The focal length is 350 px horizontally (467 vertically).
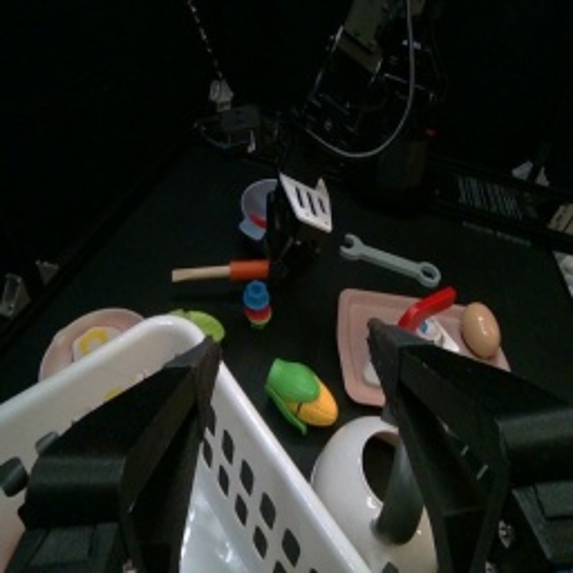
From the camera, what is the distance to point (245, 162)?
0.738m

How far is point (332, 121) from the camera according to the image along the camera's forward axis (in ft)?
1.255

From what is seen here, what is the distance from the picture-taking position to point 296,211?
0.388 m

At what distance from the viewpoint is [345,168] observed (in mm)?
714

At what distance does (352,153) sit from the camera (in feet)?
1.255

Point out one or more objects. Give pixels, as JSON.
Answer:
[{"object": "white basket", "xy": [231, 406]}]

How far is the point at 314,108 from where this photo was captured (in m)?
0.383

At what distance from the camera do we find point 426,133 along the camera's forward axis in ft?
2.099

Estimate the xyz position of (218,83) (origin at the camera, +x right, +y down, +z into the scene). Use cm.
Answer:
(-17.4, -38.6, 87.6)

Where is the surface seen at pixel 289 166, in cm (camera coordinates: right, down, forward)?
(0.2, -10.5, 40.0)

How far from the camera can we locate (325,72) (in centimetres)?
38.3
